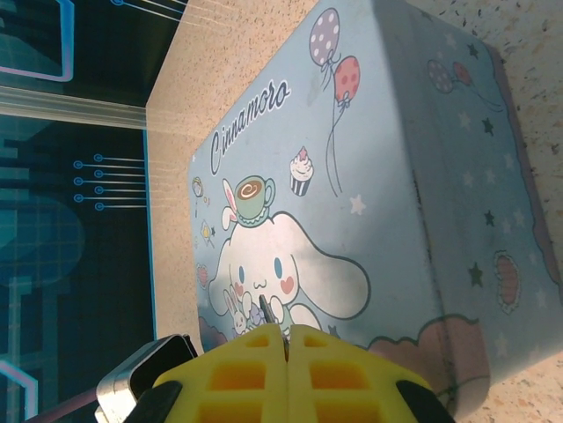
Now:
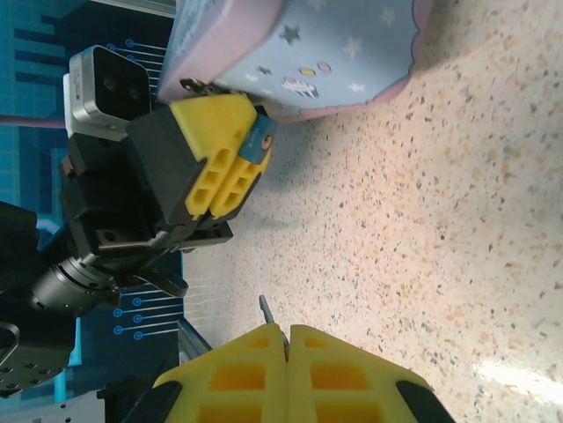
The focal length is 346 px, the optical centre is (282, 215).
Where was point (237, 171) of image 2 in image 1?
out of view
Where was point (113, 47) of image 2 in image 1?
[81, 163]
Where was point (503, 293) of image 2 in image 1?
out of view
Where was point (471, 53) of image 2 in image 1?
[504, 405]
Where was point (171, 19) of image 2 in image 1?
[141, 130]
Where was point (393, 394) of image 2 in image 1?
on the gripper
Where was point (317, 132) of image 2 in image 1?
hidden
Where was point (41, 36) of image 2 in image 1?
[4, 161]
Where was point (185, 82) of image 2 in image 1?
hidden
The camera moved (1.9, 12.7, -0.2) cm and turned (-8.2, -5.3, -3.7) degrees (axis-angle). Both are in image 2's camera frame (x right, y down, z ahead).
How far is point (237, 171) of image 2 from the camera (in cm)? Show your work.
Same point in image 1: out of view, so can't triangulate
Depth by eye ~ 18.7 cm
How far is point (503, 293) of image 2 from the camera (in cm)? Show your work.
Same point in image 1: out of view, so can't triangulate
Depth by eye ~ 12.9 cm
